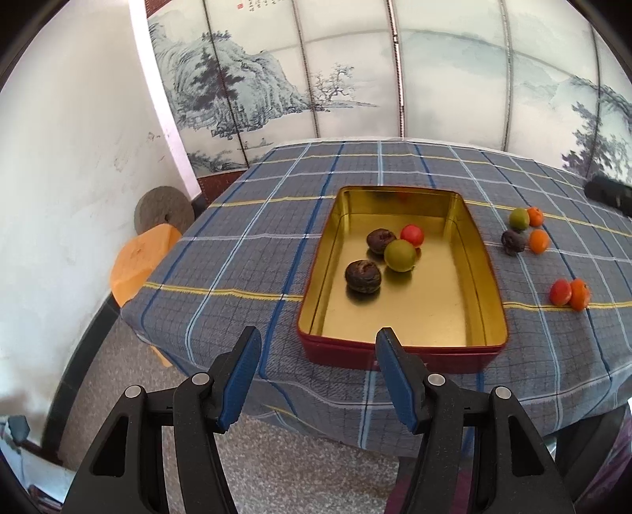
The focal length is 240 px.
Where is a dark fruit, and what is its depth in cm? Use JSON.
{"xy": [363, 275], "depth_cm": 24.1}
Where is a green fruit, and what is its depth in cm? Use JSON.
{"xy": [400, 256], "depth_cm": 25.0}
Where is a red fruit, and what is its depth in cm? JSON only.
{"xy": [411, 233], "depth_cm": 27.6}
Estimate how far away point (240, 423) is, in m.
0.702
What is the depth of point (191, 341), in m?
0.246
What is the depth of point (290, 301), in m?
0.265
